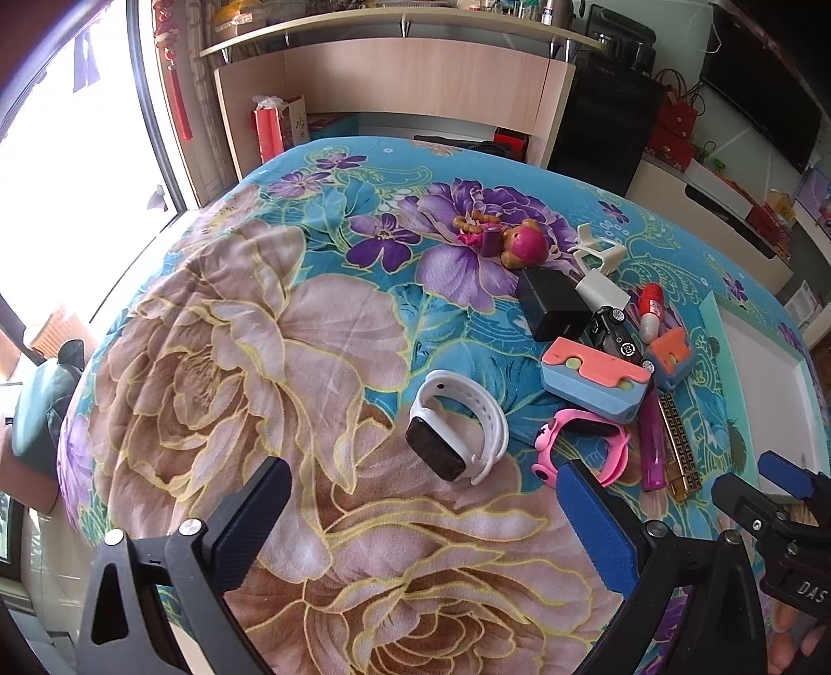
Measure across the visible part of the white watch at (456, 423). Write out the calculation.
Actual span ≈ 5.1 cm
Edge pixels: (426, 462), (485, 389)
Span in pixels = √((485 − 426)² + (462 − 389)²) = 94 px
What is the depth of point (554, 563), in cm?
13.9
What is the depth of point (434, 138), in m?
1.073
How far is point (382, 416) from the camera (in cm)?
17.9
